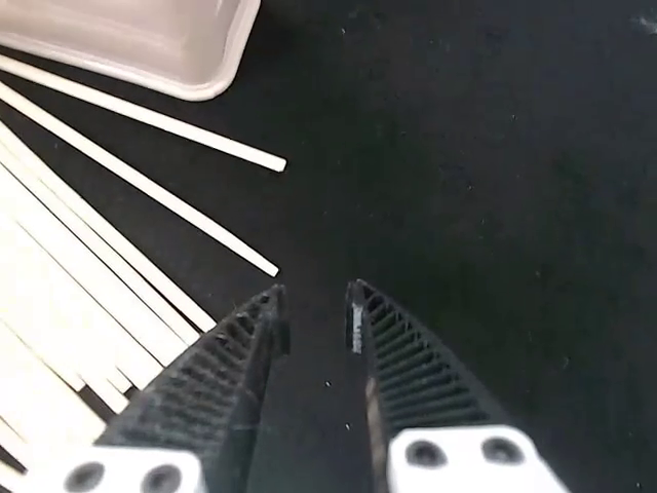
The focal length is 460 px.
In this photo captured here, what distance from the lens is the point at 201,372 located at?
0.101 m

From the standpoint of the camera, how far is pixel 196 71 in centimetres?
19.1

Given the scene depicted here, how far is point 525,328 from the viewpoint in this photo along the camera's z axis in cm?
19.8

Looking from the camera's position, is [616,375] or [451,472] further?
[616,375]

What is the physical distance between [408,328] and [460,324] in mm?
88

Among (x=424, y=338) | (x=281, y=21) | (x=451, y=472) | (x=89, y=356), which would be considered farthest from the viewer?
(x=281, y=21)

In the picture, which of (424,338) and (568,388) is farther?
(568,388)

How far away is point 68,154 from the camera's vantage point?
0.633 ft

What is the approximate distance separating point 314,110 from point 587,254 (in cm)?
13.8

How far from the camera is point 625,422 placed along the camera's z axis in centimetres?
19.4

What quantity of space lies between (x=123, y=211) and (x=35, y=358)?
0.065m

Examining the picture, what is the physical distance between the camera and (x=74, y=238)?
0.186 m

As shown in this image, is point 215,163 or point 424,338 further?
point 215,163

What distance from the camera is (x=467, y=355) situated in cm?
19.3

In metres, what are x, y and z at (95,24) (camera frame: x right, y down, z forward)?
(-0.083, -0.080, 0.172)

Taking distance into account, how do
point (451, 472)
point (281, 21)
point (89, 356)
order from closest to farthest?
point (451, 472), point (89, 356), point (281, 21)

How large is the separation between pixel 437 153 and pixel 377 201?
37mm

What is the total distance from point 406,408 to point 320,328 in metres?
0.101

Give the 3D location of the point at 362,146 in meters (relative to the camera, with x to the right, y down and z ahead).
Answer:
(0.018, -0.042, 0.209)

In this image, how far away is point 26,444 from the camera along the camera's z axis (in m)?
0.170

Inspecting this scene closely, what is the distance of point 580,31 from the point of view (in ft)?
0.772

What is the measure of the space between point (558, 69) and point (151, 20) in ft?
0.613

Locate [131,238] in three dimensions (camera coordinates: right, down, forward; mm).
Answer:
(-77, -1, 190)
